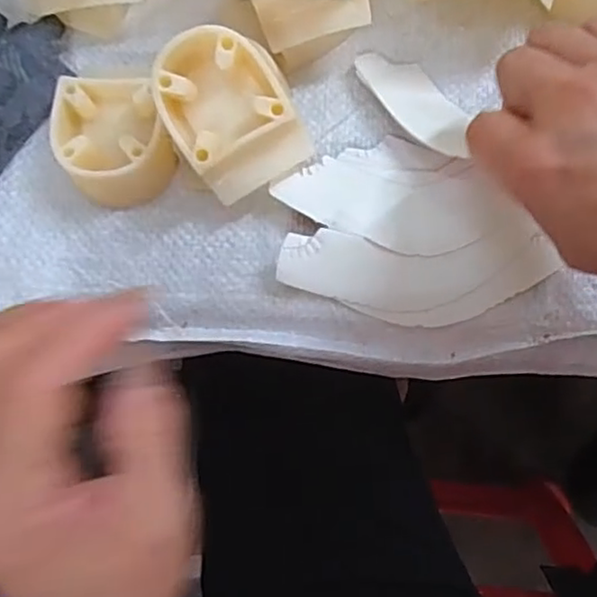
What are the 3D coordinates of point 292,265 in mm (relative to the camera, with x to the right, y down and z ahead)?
(-1, -14, 270)

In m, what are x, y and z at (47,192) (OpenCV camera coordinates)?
(-0.105, -0.046, 0.296)

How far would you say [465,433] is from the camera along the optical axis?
93.5 centimetres

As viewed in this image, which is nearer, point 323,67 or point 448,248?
point 448,248

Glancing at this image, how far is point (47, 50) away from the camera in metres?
0.30

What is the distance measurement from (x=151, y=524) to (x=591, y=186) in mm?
167

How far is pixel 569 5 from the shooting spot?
273mm

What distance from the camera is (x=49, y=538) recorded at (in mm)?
179

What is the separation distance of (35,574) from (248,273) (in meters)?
0.14

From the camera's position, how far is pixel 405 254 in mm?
267

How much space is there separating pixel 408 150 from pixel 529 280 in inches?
3.02

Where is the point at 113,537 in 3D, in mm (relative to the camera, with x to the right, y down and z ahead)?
(-50, 67, 191)

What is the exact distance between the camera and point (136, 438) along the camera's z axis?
19.9 cm

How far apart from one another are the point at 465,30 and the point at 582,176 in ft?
0.43

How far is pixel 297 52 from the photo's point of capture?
29.2 centimetres

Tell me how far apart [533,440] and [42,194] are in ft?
2.76

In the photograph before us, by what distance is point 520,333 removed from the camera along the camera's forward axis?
275 mm

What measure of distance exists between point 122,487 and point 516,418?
86.3cm

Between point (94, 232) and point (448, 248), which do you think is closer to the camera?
point (448, 248)

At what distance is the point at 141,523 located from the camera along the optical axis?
0.20 meters
